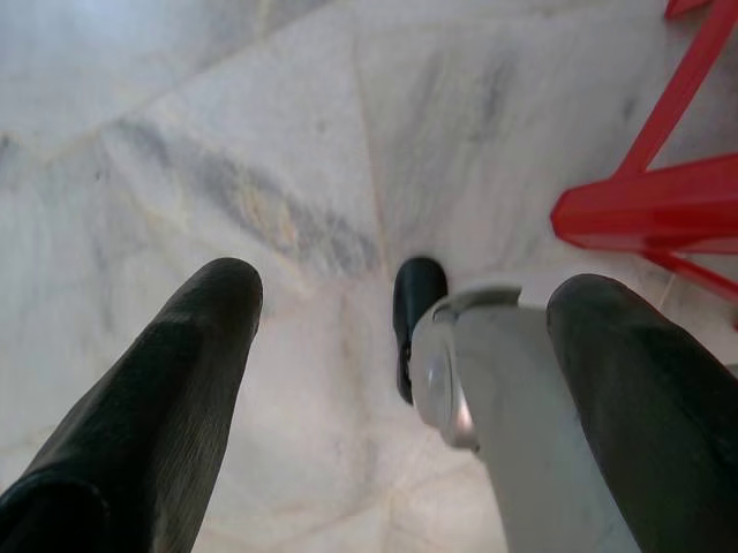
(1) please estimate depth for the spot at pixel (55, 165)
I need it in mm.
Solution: approximately 607mm
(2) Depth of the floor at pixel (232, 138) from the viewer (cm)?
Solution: approximately 59.5cm
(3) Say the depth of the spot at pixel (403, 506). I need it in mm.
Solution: approximately 659mm
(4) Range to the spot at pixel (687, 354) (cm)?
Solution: approximately 6.9cm
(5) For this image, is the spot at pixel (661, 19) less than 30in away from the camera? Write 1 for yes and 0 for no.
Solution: 1
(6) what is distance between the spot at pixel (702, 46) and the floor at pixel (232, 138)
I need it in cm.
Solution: approximately 52.9cm
